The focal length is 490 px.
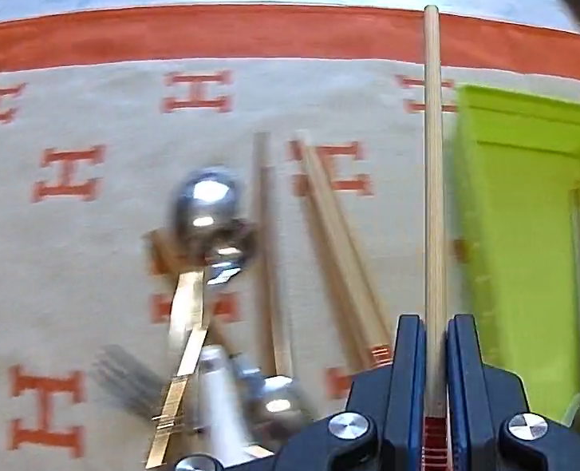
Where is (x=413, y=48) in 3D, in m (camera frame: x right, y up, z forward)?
(0.097, 0.155, 0.376)

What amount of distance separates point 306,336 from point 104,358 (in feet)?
0.357

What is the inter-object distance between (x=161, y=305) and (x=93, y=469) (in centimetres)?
9.4

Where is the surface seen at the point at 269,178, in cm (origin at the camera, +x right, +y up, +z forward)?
(-1.3, 3.4, 30.1)

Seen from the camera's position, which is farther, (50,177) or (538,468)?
(50,177)

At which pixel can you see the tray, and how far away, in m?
[509, 226], 0.283 m

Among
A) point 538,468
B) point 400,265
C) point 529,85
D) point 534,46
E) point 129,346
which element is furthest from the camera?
point 534,46

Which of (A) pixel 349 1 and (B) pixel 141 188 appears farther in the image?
(A) pixel 349 1

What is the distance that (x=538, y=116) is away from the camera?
0.980 feet

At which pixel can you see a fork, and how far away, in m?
(130, 377), 0.236 m

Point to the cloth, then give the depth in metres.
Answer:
[54,114], 0.327 metres

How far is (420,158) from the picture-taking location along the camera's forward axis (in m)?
0.313

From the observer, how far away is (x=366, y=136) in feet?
1.055

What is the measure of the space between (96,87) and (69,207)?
0.107 meters

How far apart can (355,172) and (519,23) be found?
0.267 meters

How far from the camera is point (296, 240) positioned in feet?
0.914

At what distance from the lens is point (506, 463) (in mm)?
66

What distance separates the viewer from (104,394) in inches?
9.06

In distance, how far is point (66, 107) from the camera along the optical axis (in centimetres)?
33.1

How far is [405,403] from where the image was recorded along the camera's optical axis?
0.084 meters
